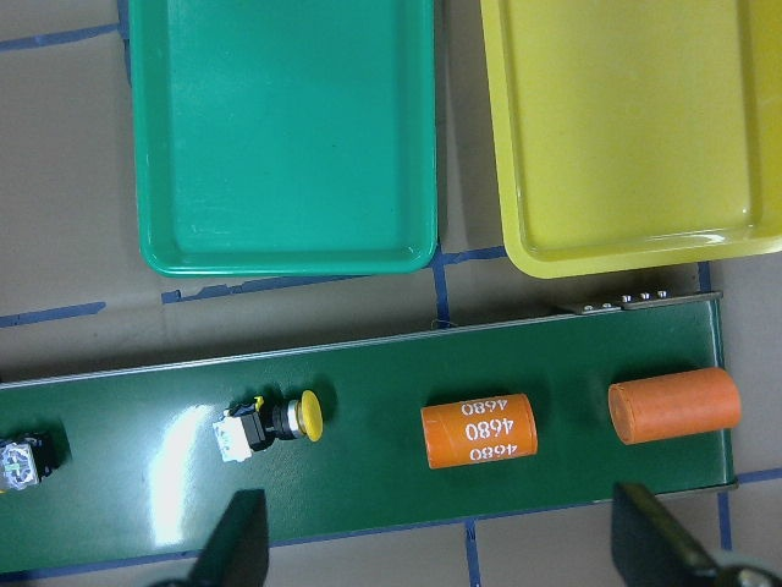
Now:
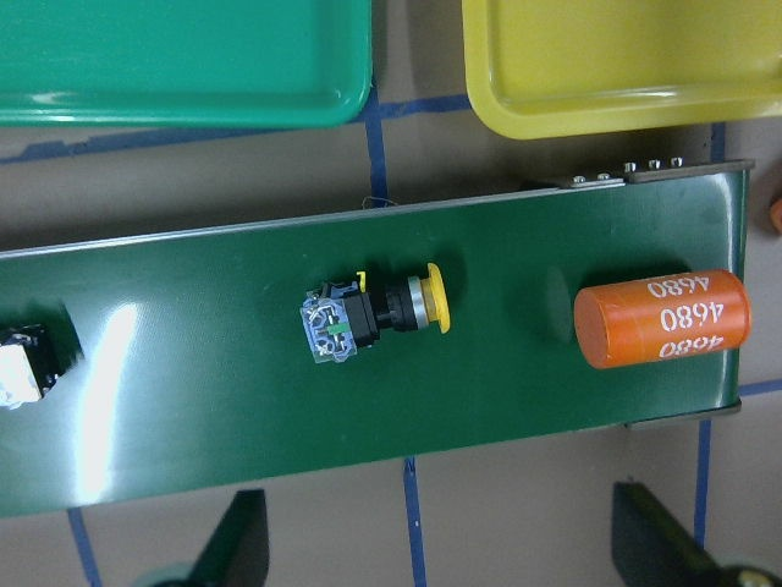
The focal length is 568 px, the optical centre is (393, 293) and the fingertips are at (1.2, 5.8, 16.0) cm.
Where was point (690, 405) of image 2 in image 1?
[703, 481]
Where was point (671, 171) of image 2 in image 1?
[657, 301]
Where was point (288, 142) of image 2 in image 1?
[380, 283]
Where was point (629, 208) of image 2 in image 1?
[630, 328]
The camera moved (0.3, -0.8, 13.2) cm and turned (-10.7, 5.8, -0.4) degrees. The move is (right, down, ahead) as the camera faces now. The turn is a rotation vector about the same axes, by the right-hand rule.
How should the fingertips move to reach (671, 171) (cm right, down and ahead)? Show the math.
In image 1: (657, 301)
Lens distortion: small
Without the rotation = (657, 301) rotated by (10.7, -5.8, 0.4) degrees = (593, 197)
Parallax in x = 593 - 671 = -78 px
Pixels from centre = 593 - 393 = 200 px
Depth = (focal length × move right - pixels from centre × move ahead) / parallax = (568 × 0.3 - 200 × 13.2) / (-78) = (170.4 - 2640) / (-78) = -2469.6 / (-78) = 31.7 cm
Right of the camera = (x - centre x) × depth / focal length = (671 - 393) × 31.7 / 568 = 15.5 cm
Down from the camera = (y - centre y) × depth / focal length = (171 - 293) × 31.7 / 568 = -6.8 cm
Offset = (right, down, depth) - fingertips = (15.5, -6.8, 31.7) - (1.2, 5.8, 16.0) = (14.3, -12.6, 15.7) cm
Would closing now pinch that exact spot? no
